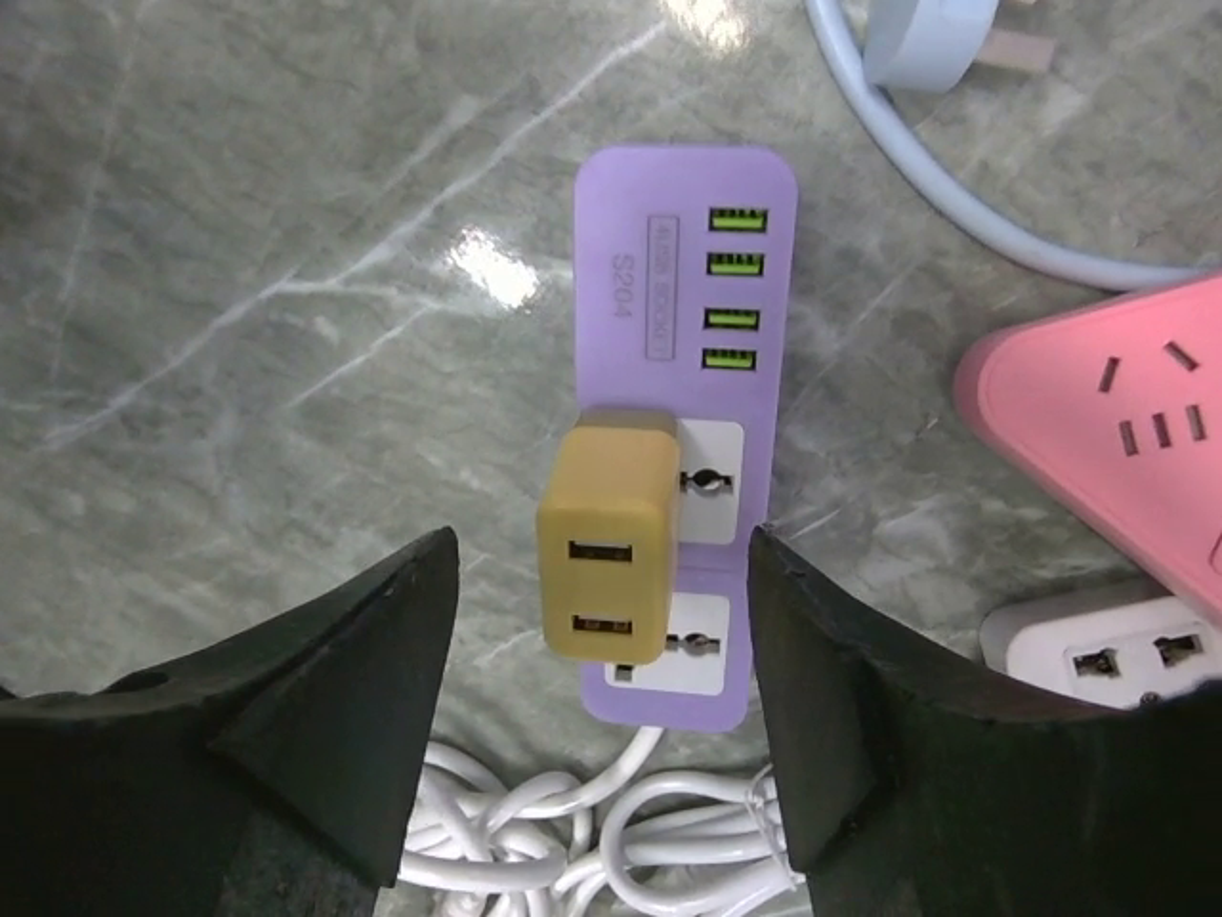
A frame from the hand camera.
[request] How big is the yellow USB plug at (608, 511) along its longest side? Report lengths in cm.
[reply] 5.7 centimeters.
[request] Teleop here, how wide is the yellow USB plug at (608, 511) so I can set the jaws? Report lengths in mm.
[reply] 27 millimeters.
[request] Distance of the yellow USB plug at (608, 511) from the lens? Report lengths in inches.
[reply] 5.6 inches.
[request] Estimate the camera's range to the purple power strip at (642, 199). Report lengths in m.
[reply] 0.162 meters.
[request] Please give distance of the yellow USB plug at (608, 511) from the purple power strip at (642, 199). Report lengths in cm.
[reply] 6.9 centimeters.
